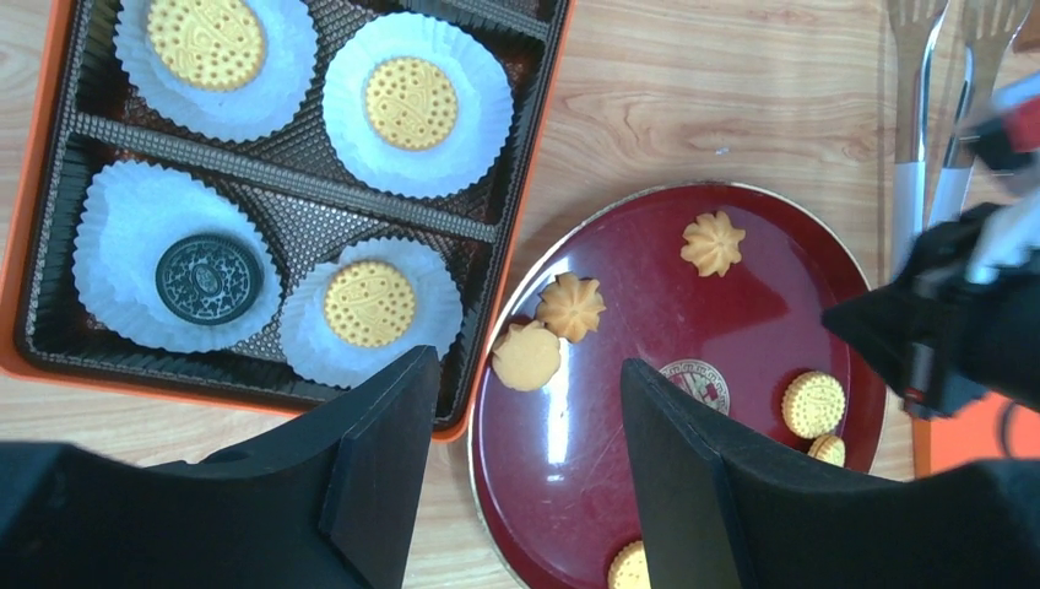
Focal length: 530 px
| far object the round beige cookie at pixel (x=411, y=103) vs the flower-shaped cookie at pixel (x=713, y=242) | the flower-shaped cookie |
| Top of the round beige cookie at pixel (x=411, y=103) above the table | 1.6 centimetres |
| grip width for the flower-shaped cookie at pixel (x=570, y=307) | 3.7 centimetres |
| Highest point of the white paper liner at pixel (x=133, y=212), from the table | 2.4 centimetres |
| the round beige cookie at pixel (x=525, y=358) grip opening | 3.9 centimetres |
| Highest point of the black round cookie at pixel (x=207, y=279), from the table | 1.8 centimetres |
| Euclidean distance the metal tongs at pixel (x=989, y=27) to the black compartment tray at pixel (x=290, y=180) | 49.8 centimetres |
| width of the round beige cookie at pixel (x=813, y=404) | 4.8 centimetres |
